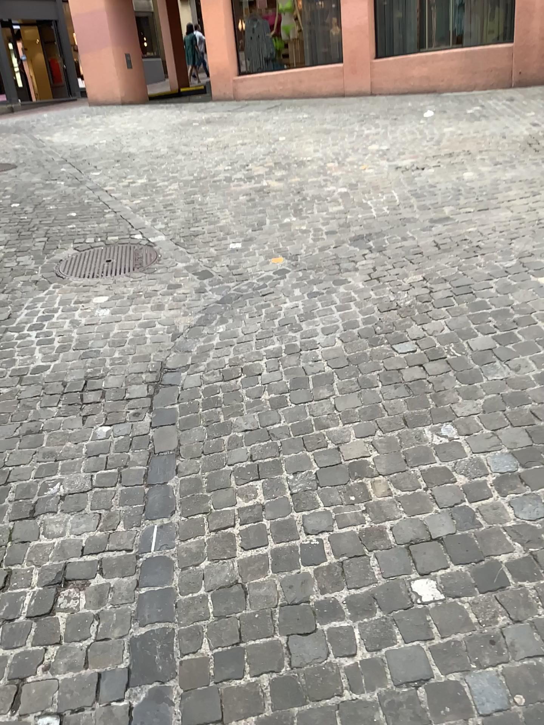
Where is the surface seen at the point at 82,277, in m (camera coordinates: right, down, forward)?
(-1.29, -0.53, 4.12)

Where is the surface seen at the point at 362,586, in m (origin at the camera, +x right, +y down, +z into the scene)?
(0.26, 0.65, 1.70)

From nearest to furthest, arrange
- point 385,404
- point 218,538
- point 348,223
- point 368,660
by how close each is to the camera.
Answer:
1. point 368,660
2. point 218,538
3. point 385,404
4. point 348,223

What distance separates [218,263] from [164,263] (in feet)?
1.32

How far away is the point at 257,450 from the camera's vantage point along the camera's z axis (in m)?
2.31

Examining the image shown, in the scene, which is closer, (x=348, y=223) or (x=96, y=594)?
(x=96, y=594)

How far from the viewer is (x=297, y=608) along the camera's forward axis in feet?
5.50

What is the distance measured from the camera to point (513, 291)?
299 cm

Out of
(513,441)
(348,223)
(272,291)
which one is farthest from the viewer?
(348,223)

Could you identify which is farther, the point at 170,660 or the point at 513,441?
the point at 513,441

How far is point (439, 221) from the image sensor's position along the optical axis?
14.2 feet

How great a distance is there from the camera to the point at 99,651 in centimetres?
165

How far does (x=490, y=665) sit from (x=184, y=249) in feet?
11.5

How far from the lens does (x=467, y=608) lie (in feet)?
5.21

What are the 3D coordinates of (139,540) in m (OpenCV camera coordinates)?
(-0.43, 0.61, 1.99)

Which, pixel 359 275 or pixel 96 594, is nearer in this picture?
pixel 96 594

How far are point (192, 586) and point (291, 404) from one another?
3.01 feet

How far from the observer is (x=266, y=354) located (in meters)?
2.90

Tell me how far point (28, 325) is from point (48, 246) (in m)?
1.46

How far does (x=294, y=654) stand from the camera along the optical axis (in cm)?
155

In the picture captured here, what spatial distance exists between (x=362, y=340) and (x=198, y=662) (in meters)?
1.67

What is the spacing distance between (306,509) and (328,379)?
76cm

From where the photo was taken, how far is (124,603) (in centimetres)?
178
